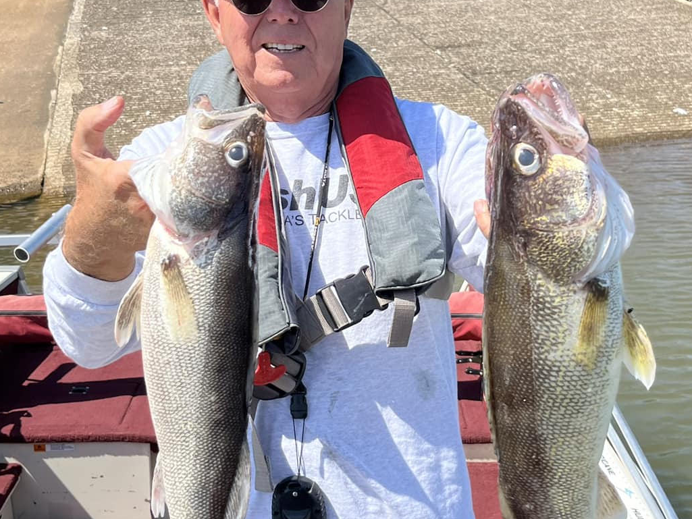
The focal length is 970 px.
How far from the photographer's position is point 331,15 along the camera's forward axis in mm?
2342

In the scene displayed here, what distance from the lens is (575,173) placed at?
6.45 ft

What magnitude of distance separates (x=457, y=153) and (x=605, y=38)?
15106 mm

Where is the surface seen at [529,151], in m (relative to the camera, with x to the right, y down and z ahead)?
(0.37, -0.22, 1.96)

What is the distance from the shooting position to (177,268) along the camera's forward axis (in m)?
2.06

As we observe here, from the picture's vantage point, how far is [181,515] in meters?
2.22

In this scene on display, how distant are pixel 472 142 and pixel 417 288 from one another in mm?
523

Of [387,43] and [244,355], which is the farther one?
[387,43]

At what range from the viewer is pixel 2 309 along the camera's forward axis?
5268mm

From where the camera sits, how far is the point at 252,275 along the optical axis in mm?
2109

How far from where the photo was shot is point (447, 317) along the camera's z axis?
2.47 metres

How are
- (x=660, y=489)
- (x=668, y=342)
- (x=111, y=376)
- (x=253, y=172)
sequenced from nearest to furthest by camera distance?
(x=253, y=172) < (x=660, y=489) < (x=111, y=376) < (x=668, y=342)

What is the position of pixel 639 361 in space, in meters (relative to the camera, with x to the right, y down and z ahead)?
(0.66, 0.23, 2.18)

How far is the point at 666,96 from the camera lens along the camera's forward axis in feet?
47.7

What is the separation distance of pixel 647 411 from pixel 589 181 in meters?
5.49

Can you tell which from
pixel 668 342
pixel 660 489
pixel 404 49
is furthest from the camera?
pixel 404 49

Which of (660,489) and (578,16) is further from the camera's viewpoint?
(578,16)

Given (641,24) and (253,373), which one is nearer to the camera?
(253,373)

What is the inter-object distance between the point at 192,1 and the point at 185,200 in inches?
658

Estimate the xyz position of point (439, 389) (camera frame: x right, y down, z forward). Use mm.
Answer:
(222, 306, 2317)

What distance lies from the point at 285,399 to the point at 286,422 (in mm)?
55

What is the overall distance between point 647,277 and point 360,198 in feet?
24.0

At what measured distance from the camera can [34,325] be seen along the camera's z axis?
519 cm
